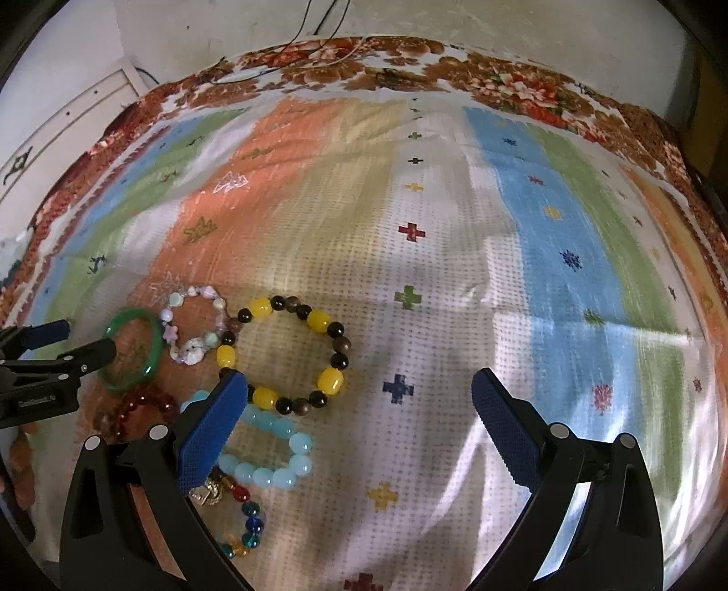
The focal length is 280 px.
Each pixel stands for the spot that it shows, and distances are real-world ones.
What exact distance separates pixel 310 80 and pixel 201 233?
498 millimetres

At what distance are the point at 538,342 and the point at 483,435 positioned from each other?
70 mm

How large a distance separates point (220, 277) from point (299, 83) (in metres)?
0.542

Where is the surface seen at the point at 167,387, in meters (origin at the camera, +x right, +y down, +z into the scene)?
(-0.129, 0.059, 0.144)

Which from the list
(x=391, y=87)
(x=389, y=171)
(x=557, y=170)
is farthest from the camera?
(x=391, y=87)

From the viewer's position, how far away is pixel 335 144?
0.961 ft

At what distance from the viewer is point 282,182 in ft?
0.831

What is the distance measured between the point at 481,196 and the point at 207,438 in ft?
0.844

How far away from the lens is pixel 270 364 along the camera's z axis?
154 mm

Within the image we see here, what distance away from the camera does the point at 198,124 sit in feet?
1.313

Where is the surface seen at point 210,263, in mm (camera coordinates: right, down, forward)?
(-122, -27, 199)

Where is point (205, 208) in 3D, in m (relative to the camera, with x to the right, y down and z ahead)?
(-0.159, -0.090, 0.240)

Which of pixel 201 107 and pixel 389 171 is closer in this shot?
pixel 389 171

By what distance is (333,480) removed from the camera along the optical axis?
0.118m

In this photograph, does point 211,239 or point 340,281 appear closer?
point 340,281

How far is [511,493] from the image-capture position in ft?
0.345

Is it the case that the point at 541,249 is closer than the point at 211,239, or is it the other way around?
the point at 541,249

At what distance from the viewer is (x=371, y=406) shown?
138mm

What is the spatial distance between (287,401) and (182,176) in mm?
329

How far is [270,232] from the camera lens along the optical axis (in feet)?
0.696

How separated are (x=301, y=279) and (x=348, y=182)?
117 mm

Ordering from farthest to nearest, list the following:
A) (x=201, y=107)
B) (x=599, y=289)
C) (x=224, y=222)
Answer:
(x=201, y=107) → (x=224, y=222) → (x=599, y=289)

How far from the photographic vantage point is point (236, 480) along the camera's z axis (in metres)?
0.116
